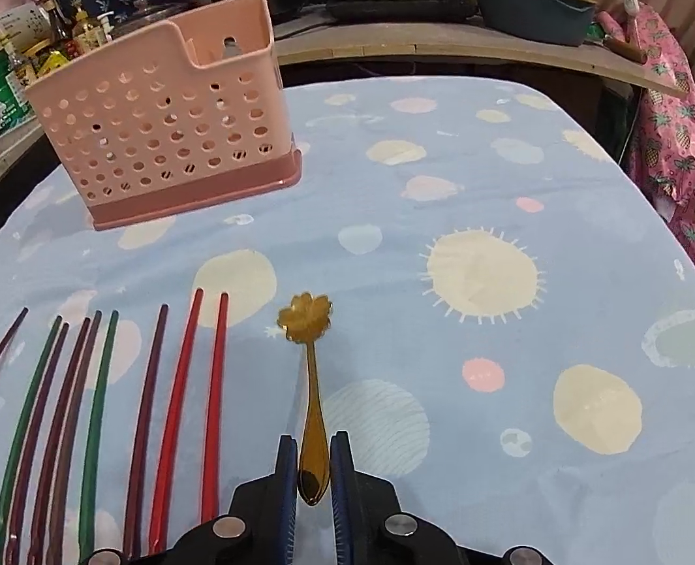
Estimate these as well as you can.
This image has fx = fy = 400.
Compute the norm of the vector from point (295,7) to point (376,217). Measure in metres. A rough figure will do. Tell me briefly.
Approximately 0.81 m.
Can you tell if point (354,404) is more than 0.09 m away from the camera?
Yes.
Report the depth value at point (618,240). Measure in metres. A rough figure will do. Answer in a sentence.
I'd say 0.22 m.
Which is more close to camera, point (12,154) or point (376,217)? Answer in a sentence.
Point (376,217) is closer.
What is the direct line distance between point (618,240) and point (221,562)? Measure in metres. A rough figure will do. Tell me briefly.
Roughly 0.27 m in a straight line.
